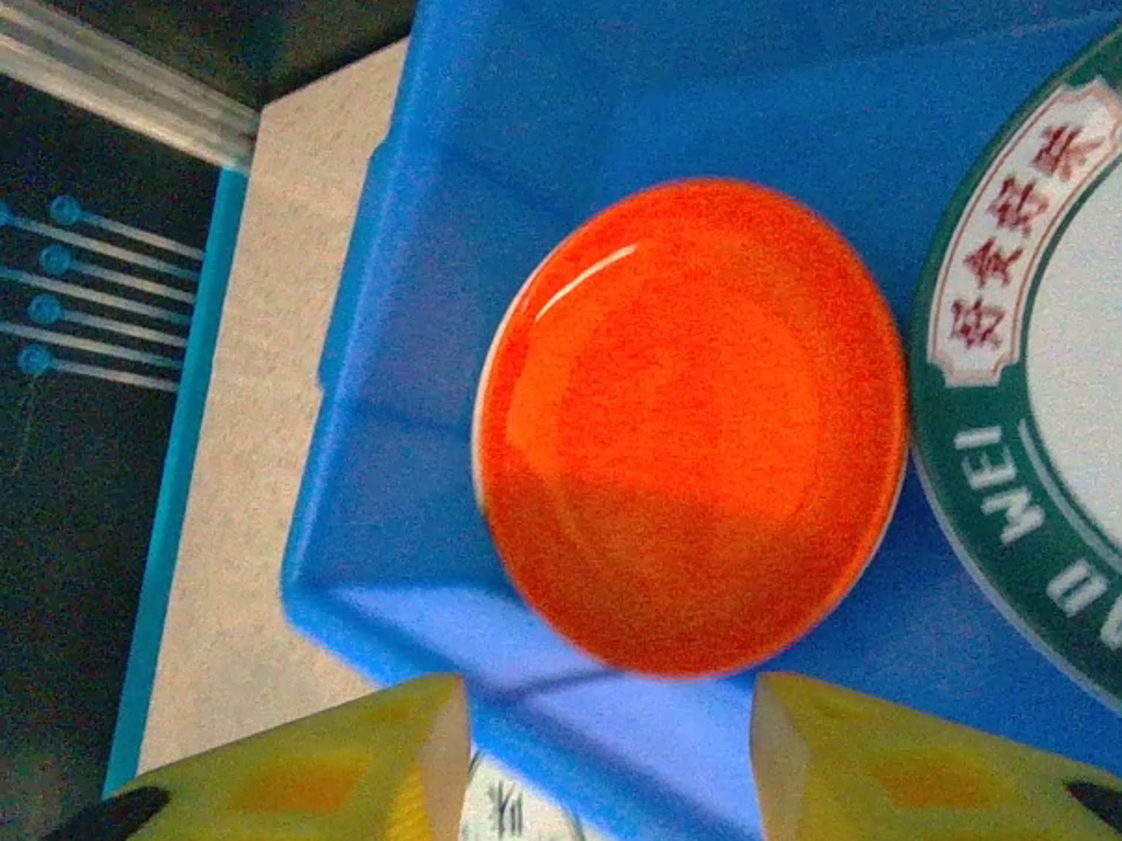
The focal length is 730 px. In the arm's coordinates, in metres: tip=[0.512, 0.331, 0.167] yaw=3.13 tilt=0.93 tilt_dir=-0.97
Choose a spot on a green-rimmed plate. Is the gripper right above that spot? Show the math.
Green-rimmed plate: pixel (1052, 313)
Spot straight below the gripper: (918, 667)
Gap right in the image ~ 0.047 m
Gap up in the image ~ 0.086 m
Image right, in the arm's axes = (cos(yaw), sin(yaw)) = (cos(3.13), sin(3.13)) = (-1.000, 0.012)
Image up, in the arm's axes = (-sin(yaw), cos(yaw)) = (-0.012, -1.000)
Move = gap right * image right + gap up * image up = 0.047 * (-1.000, 0.012) + 0.086 * (-0.012, -1.000) = (-0.048, -0.085) m
New position = tip + move = (0.512, 0.331) + (-0.048, -0.085) = (0.464, 0.246) m
Distance to move = sqrt((-0.048)**2 + (-0.085)**2) = 0.098 m
Lined up (within 0.02 m)? 0.098 >= 0.02, so no
